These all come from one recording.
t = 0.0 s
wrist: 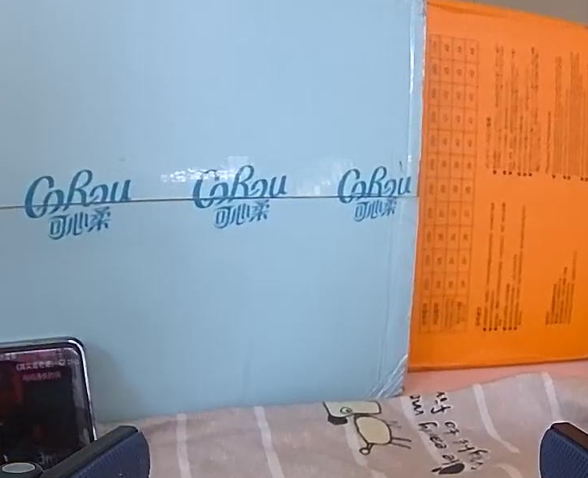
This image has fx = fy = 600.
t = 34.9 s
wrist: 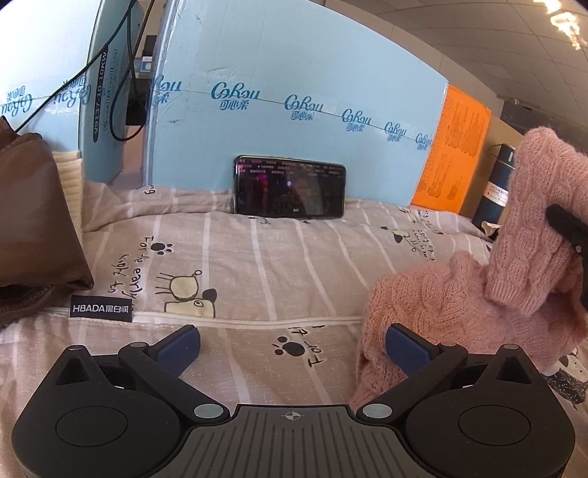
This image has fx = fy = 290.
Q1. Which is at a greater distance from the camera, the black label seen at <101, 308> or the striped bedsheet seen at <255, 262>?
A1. The striped bedsheet

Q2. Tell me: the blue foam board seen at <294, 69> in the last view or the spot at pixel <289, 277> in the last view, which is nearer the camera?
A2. The spot at pixel <289, 277> in the last view

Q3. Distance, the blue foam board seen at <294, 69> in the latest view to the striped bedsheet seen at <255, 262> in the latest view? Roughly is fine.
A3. 22 centimetres

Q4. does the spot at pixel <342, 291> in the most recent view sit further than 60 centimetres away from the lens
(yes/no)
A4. No

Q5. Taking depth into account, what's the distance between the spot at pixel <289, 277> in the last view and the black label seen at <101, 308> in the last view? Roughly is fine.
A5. 15 centimetres

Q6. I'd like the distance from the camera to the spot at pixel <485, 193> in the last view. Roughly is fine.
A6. 57 centimetres

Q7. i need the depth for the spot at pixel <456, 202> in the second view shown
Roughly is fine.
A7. 61 centimetres

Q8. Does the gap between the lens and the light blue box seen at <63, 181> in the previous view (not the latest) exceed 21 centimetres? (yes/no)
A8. Yes

